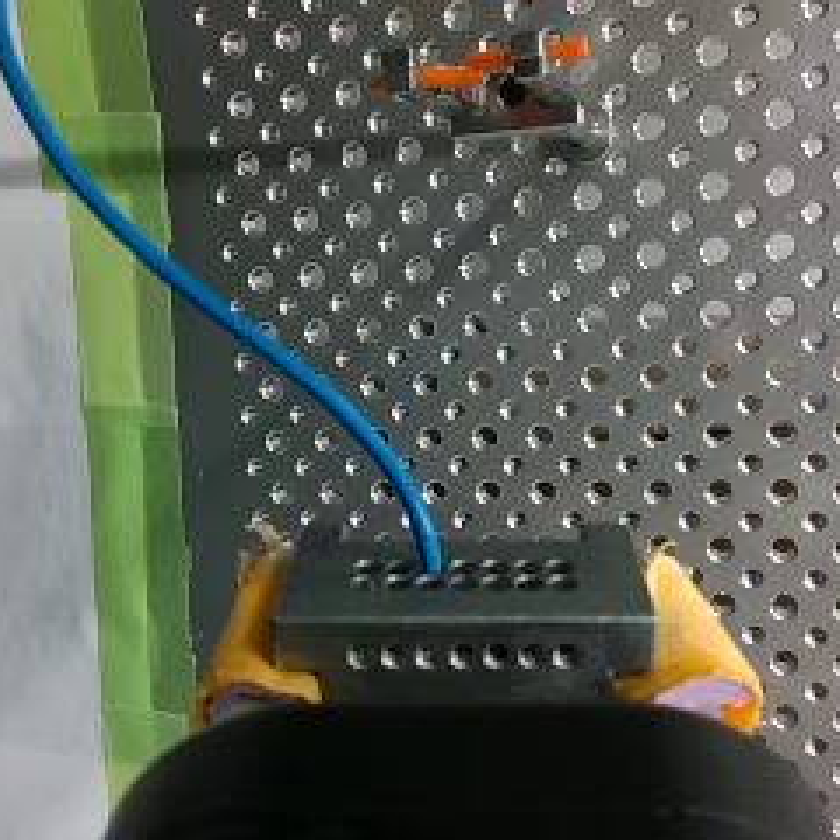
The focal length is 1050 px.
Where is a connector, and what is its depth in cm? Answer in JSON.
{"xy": [463, 593], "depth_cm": 11.4}
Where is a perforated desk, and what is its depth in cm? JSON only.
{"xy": [838, 435], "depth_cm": 34.5}
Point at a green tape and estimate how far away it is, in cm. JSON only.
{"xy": [120, 351], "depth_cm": 40.4}
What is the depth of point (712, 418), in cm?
35.2
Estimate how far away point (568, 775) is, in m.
0.079
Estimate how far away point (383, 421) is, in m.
0.382
